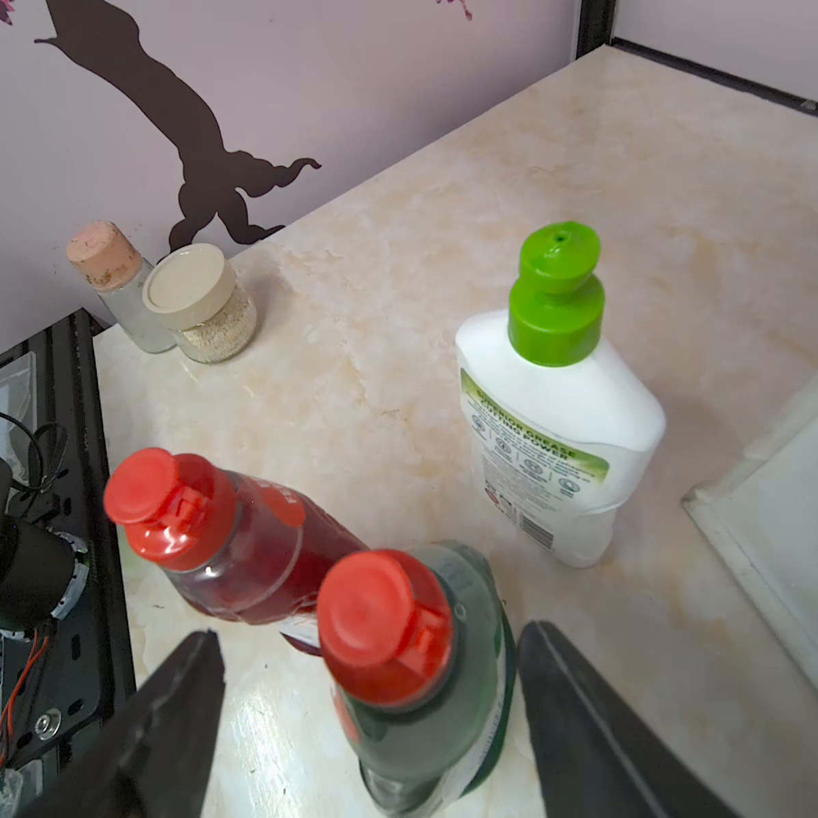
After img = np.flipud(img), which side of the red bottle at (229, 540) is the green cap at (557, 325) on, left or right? right
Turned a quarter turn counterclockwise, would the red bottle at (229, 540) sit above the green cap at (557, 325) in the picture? no
